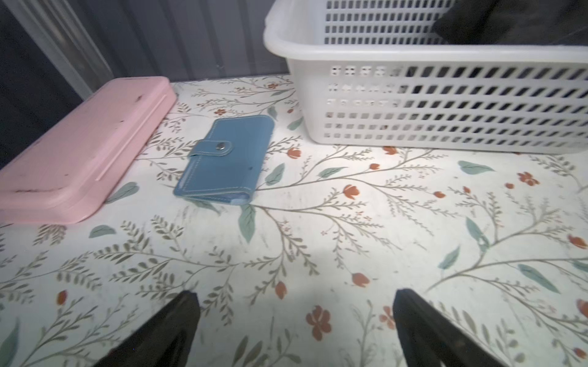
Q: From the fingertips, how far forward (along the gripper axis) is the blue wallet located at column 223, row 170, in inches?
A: 4.4 inches
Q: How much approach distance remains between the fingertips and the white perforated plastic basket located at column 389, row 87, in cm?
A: 11.5 centimetres
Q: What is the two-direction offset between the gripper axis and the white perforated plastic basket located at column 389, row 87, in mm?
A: 76 millimetres right, 78 millimetres up
